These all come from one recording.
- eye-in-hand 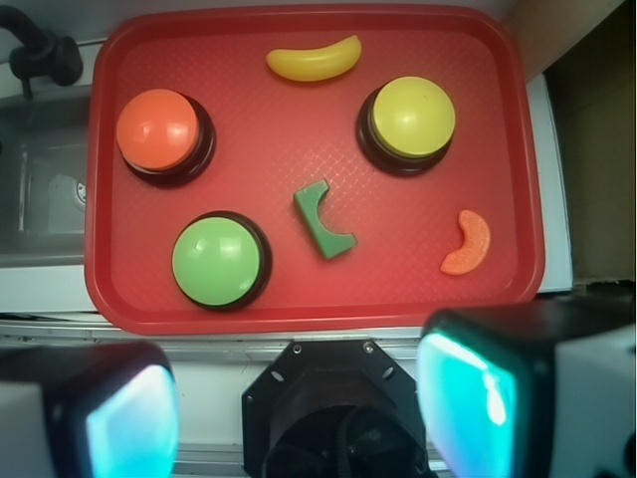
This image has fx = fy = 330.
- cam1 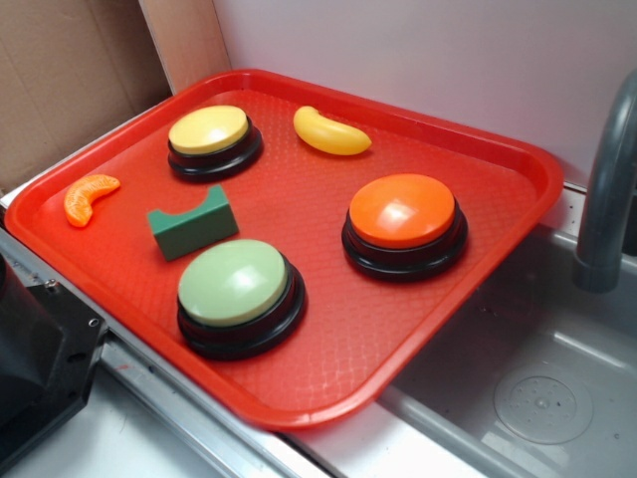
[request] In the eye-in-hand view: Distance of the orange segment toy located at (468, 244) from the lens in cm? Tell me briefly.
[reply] It's about 29.0 cm away.
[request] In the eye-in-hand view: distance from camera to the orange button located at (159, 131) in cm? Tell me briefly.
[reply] Estimated at 26.6 cm.
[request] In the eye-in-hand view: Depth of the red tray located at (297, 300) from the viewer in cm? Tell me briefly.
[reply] 29.0 cm.
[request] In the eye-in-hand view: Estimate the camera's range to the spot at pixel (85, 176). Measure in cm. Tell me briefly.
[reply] Around 30.8 cm.
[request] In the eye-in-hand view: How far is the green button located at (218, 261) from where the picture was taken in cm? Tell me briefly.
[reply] Roughly 25.0 cm from the viewpoint.
